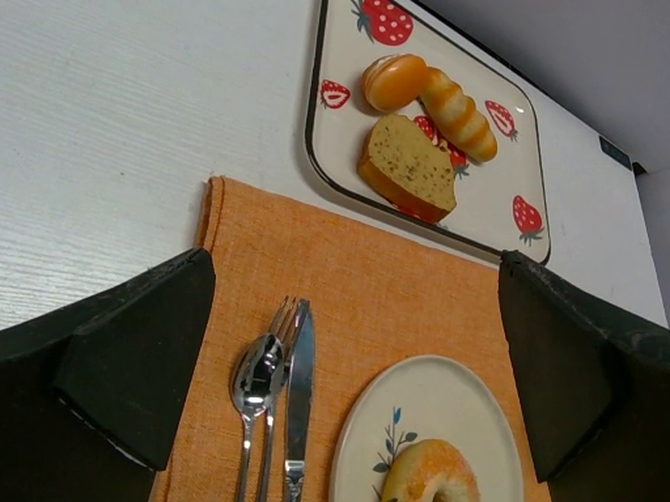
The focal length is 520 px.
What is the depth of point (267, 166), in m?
0.414
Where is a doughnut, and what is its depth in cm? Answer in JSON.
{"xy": [429, 479], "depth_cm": 36.3}
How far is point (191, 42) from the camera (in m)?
0.406
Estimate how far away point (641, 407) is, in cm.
7.2
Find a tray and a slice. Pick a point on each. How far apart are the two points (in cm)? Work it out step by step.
Tray: pixel (500, 215), depth: about 60.2 cm
Slice: pixel (403, 166), depth: about 48.3 cm
Offset across the image: about 13.0 cm
Depth offset = 60.2 - 48.3 = 11.9 cm
Distance = sqrt(offset across the image^2 + depth offset^2) = sqrt(13.0^2 + 11.9^2) = 17.6 cm
